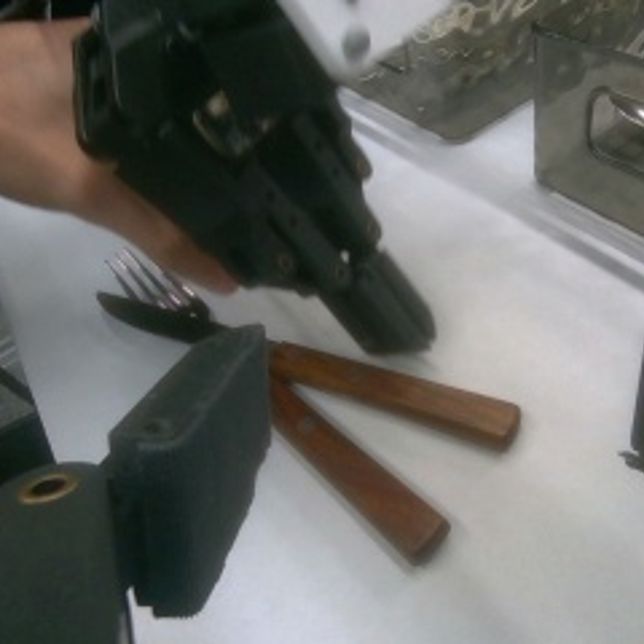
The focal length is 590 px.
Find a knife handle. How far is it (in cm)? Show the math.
Pixel: (414, 527)
Opposite edges: (334, 484), (364, 453)
Size in the image = √((364 − 334)² + (484 − 453)²) = 43 px
Physical size ≈ 1.4 cm
Distance = focal length × physical size ÷ size in the image = 590 × 1.4 ÷ 43 = 19.2 cm
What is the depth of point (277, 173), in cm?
19.0
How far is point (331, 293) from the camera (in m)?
0.20
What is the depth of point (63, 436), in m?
0.23
